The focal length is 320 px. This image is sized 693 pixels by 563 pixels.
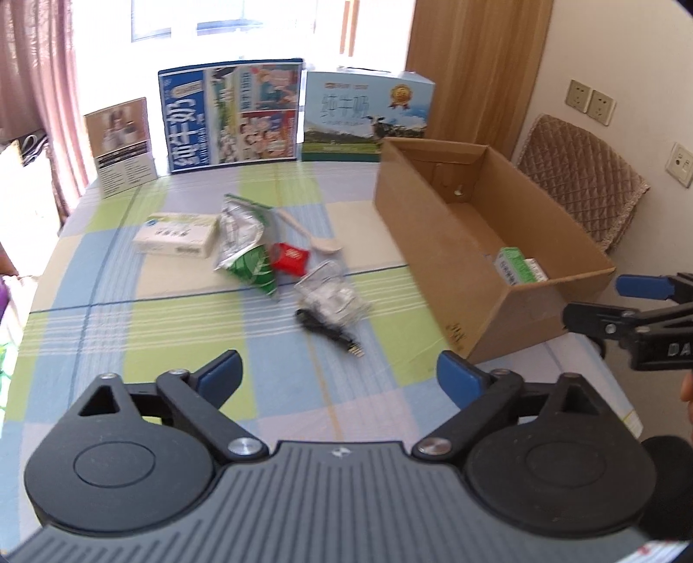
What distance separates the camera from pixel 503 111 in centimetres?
83.3

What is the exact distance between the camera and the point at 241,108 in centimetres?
53.9

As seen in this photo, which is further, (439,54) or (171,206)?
(439,54)

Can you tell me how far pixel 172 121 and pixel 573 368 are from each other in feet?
2.550

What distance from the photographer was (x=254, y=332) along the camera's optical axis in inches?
13.88

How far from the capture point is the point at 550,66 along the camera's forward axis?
69.4 centimetres

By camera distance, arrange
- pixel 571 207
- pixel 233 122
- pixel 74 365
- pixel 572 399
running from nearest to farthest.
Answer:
1. pixel 572 399
2. pixel 74 365
3. pixel 233 122
4. pixel 571 207

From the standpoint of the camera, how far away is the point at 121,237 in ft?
1.428

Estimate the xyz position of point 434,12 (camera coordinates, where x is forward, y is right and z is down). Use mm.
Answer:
(567, 227, -639)

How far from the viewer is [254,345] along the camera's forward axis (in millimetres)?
339

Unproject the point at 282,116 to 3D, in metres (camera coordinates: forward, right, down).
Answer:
(0.577, -0.115, -0.314)

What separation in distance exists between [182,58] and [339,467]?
1.789 metres

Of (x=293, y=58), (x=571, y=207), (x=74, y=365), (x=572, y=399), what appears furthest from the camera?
(x=571, y=207)

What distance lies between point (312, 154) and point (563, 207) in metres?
0.705

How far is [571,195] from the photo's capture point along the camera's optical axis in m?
0.716

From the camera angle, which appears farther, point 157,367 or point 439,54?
point 439,54

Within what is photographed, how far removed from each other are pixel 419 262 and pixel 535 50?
0.898 meters

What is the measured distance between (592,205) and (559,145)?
206 millimetres

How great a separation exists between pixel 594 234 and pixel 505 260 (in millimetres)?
515

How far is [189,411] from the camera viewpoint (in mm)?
71

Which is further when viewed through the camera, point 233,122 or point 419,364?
point 233,122

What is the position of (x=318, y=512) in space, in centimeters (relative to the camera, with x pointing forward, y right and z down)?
(4.3, -0.4, 3.9)

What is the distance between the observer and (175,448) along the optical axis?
0.054 metres
